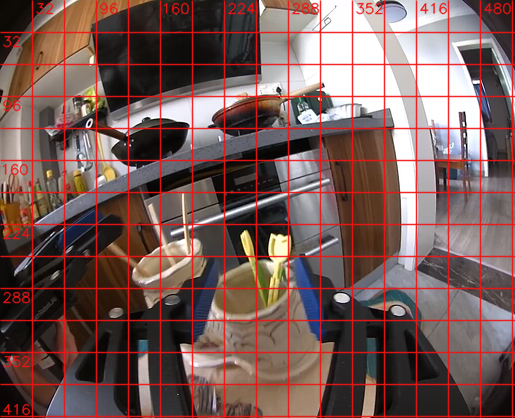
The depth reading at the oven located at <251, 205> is 53 centimeters.
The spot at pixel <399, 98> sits 59 centimeters from the camera.
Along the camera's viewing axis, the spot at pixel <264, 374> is 16 centimeters out.
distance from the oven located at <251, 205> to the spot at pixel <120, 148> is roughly 56 centimeters
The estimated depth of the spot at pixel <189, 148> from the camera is 101 centimeters.
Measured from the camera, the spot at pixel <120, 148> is 59 centimeters away.
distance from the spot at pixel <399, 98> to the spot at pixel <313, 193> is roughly 62 centimeters
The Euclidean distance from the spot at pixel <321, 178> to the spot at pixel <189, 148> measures 74 centimeters.
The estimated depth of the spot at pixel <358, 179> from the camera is 70 centimeters.
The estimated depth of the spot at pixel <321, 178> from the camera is 64 centimeters.
